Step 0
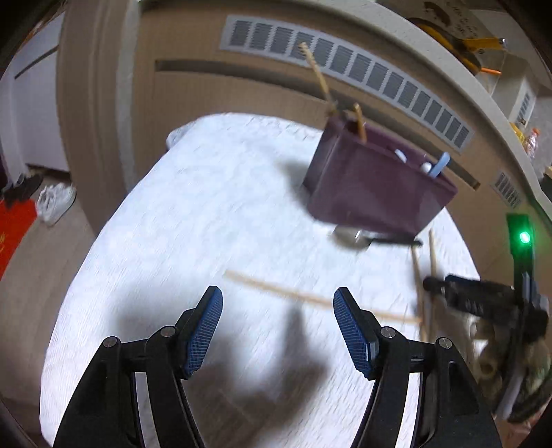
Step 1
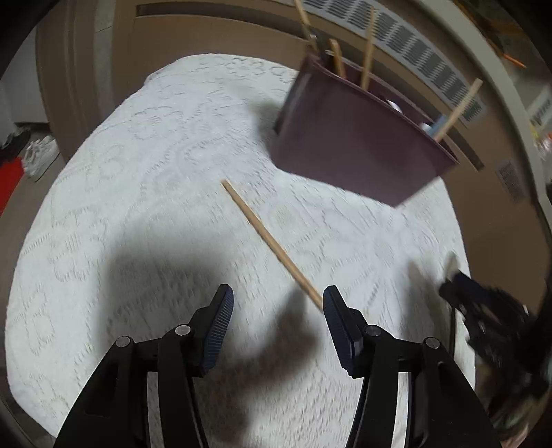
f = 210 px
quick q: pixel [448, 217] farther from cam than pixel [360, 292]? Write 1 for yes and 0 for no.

1

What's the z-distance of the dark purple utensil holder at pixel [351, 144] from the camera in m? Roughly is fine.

0.16

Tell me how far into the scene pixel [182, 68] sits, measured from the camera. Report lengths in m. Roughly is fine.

0.23

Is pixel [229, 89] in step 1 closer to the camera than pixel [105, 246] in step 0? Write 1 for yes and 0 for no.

0

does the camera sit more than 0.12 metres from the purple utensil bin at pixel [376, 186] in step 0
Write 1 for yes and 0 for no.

1

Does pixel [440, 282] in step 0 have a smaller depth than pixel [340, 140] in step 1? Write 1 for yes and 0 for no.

0

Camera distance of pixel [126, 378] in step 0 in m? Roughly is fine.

0.05

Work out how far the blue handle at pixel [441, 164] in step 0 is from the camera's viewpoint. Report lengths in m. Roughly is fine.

0.22

